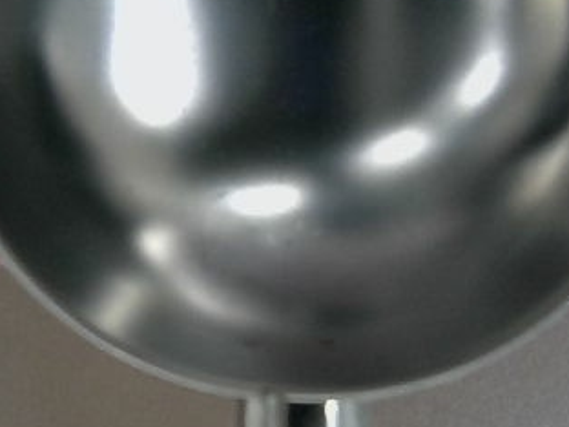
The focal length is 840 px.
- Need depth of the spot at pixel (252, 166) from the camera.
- Around 114mm.
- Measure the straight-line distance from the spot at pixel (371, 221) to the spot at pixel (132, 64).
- Around 38mm.
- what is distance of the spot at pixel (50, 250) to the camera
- Around 111mm.
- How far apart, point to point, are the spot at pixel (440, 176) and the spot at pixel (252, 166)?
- Around 25mm.
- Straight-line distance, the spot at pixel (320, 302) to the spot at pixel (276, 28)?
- Around 36mm.
